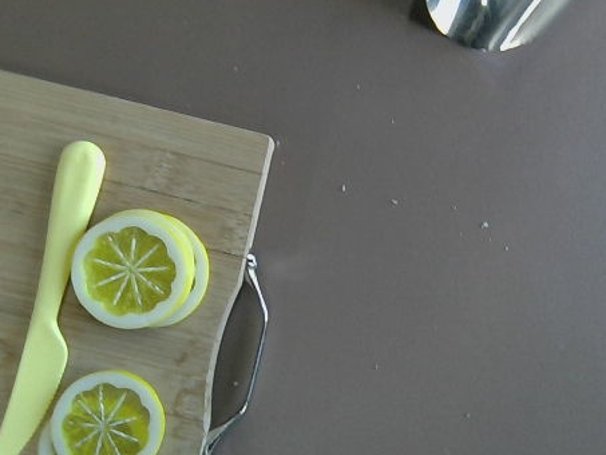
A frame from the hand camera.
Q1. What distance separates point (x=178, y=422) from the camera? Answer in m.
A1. Roughly 0.331 metres

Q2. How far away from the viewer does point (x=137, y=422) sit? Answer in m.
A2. Roughly 0.324 metres

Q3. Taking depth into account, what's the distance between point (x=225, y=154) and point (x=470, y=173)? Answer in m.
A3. Roughly 0.134 metres

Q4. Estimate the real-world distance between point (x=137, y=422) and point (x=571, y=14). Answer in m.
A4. Roughly 0.321 metres

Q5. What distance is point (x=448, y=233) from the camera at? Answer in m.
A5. Roughly 0.341 metres

